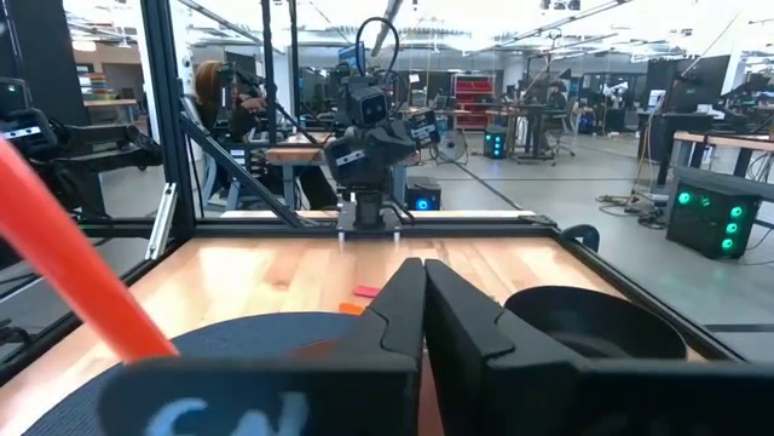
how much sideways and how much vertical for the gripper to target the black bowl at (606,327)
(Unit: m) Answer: The alignment correction needed for the black bowl in the tool frame is 0.243 metres right and 0.221 metres down.
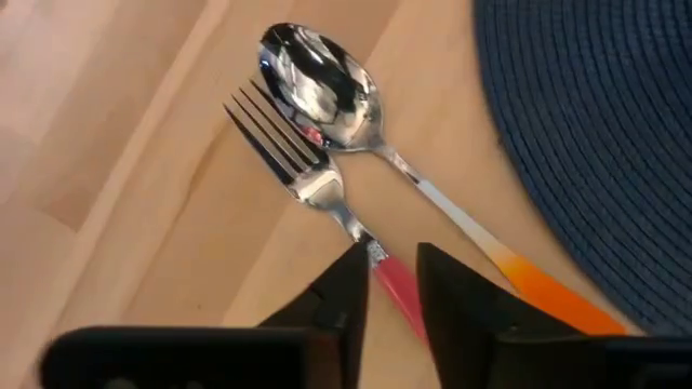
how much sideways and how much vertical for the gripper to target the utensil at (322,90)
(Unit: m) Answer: The alignment correction needed for the utensil at (322,90) in the tool frame is 0.023 metres left and 0.047 metres up.
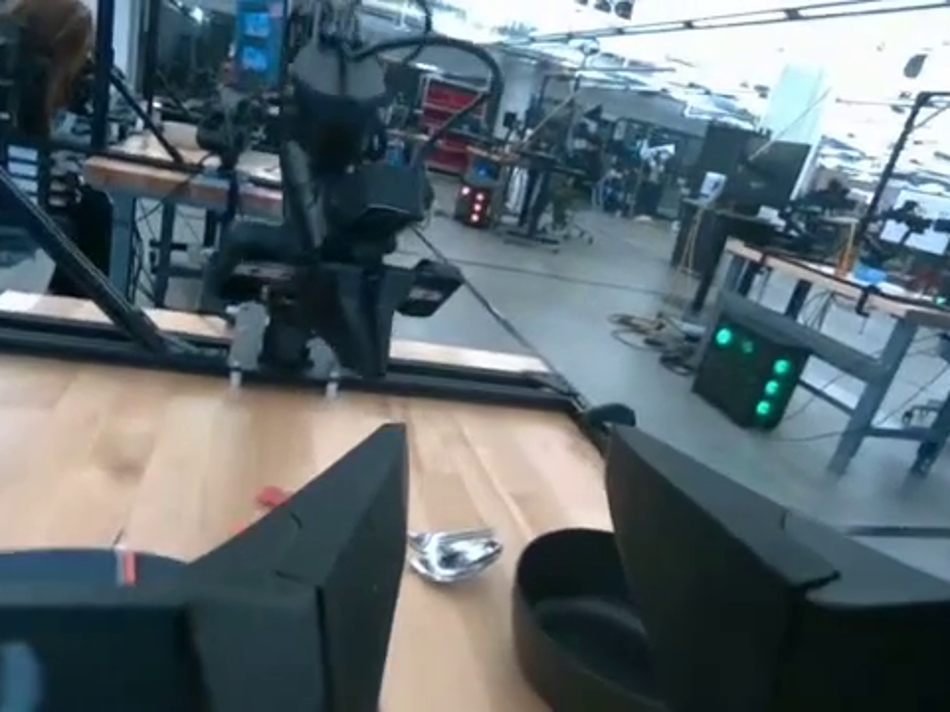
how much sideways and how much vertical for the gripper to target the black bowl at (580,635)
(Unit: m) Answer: The alignment correction needed for the black bowl at (580,635) in the tool frame is 0.093 metres right and 0.301 metres down.
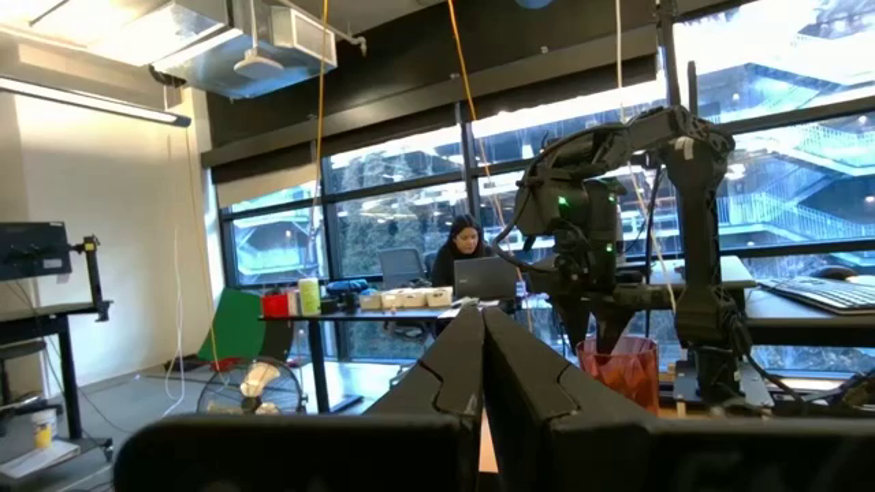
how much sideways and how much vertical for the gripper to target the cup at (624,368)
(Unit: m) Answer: The alignment correction needed for the cup at (624,368) in the tool frame is 0.194 metres right and 0.238 metres down.
